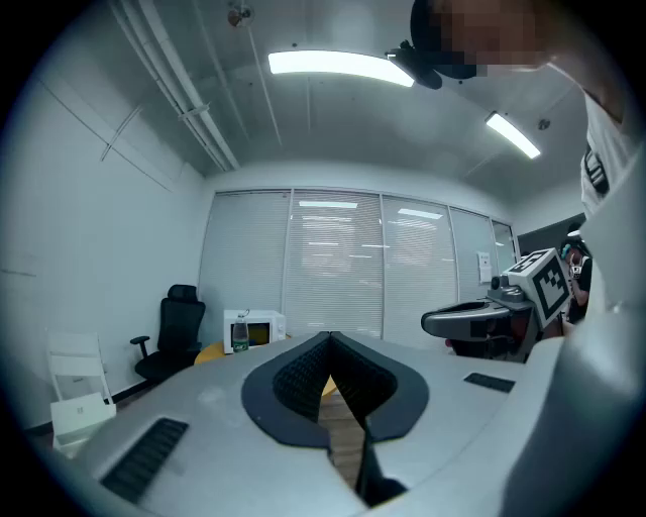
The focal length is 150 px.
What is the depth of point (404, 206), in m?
1.793
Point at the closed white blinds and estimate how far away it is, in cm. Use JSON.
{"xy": [333, 263], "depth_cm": 163.9}
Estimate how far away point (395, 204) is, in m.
1.791
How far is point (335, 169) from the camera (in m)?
1.816
